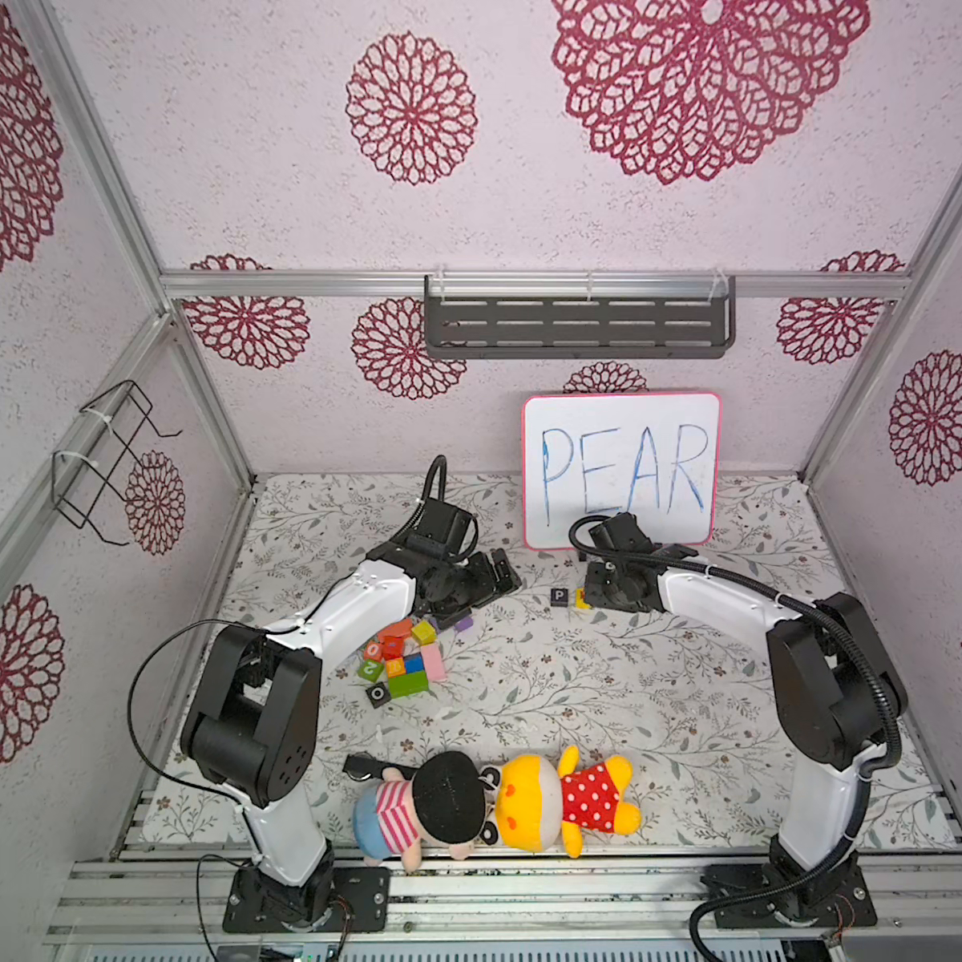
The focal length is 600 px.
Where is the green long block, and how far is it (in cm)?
(408, 683), 94.5 cm
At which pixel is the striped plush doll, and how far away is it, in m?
(442, 805), 0.743 m
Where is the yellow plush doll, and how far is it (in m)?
(538, 803), 0.761 m
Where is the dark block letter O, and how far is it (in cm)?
(377, 693), 92.4 cm
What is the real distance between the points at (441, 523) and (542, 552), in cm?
41.1
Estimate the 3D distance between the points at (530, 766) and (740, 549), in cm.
59.6
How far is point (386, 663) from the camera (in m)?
0.963
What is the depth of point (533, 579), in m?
1.075
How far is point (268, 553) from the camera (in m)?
1.112
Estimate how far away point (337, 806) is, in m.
0.833
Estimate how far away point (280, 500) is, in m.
1.203
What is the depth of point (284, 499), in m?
1.203
